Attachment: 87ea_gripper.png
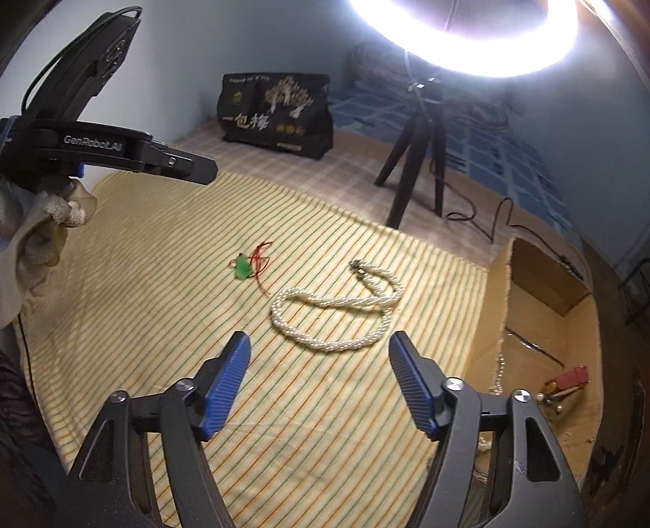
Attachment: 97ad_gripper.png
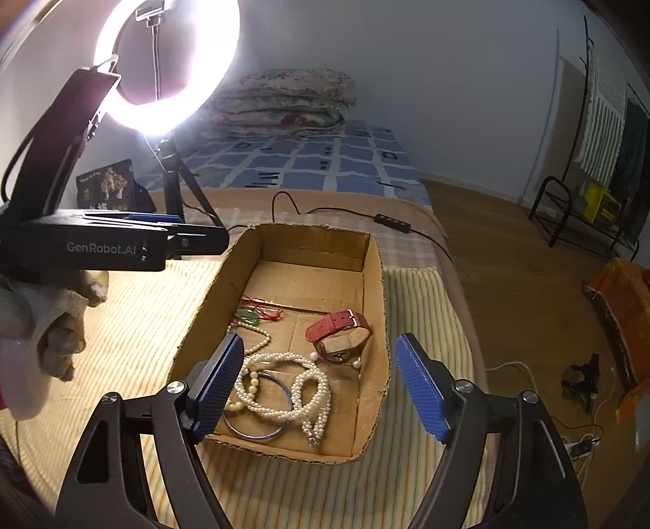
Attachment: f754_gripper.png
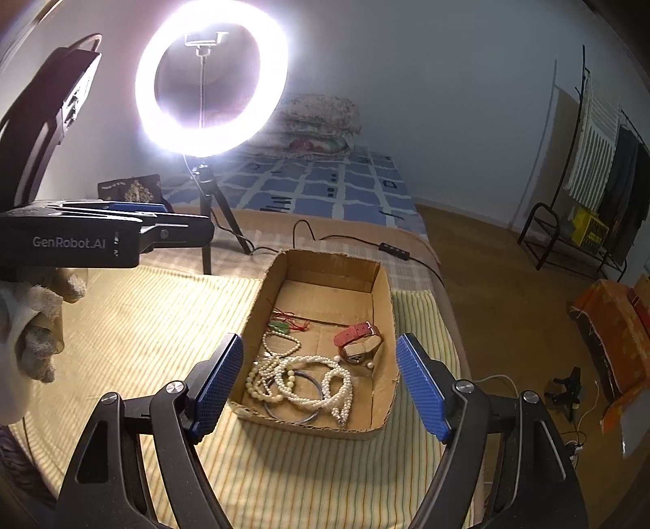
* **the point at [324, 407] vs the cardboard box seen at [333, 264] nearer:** The point at [324, 407]
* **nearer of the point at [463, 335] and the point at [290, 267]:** The point at [290, 267]
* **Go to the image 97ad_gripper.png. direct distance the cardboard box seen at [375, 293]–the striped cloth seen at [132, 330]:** 320 millimeters
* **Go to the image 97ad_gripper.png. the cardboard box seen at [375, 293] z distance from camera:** 267 millimeters
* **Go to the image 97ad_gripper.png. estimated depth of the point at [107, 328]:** 258 millimeters
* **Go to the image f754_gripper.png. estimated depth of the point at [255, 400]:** 261 millimeters
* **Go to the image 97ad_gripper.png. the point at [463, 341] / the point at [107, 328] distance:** 482 millimeters
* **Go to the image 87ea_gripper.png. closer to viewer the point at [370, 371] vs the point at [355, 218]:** The point at [370, 371]
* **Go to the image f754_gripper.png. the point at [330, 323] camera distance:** 363 millimeters
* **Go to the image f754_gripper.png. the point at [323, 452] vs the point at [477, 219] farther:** The point at [477, 219]
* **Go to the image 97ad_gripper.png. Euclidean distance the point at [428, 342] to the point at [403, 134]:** 1490 millimeters
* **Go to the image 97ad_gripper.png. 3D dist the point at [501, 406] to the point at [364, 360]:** 185 millimeters
